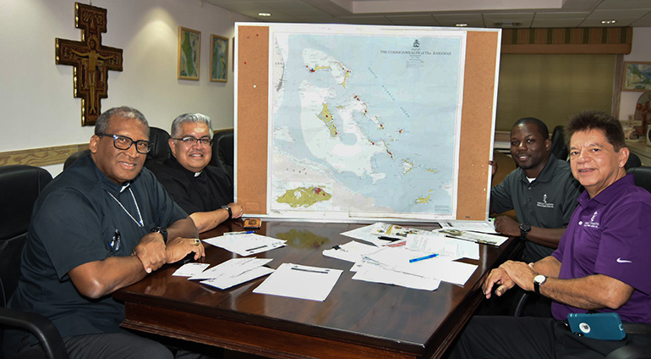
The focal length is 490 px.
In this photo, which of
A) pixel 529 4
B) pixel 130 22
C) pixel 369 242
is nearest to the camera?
pixel 369 242

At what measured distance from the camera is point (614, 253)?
1562 mm

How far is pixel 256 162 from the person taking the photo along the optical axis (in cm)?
247

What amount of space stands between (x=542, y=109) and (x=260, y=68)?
24.8 feet

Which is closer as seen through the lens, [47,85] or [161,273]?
[161,273]

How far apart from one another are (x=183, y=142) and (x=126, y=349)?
1.19m

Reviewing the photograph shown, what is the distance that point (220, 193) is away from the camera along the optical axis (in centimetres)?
272

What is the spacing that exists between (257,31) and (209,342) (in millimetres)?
1534

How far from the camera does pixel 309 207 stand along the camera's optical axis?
2471 mm

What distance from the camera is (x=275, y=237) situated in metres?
2.15

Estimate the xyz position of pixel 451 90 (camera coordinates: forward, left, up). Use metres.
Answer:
(2.42, -0.62, 0.44)

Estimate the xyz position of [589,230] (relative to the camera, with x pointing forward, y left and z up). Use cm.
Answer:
(174, -93, -18)

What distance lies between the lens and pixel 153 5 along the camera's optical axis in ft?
17.8

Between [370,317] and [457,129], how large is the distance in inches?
53.1

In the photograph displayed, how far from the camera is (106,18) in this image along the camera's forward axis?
15.4 ft

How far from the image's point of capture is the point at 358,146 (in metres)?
2.45

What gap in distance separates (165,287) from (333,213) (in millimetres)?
1081

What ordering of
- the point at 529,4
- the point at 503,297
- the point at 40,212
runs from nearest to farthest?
the point at 40,212
the point at 503,297
the point at 529,4

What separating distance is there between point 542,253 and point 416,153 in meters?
0.82

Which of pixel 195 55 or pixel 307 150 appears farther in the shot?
pixel 195 55

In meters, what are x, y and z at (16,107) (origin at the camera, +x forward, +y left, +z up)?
(3.84, 2.41, 0.56)

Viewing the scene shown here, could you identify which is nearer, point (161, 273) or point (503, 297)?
point (161, 273)

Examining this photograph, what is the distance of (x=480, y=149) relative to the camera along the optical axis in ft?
8.00
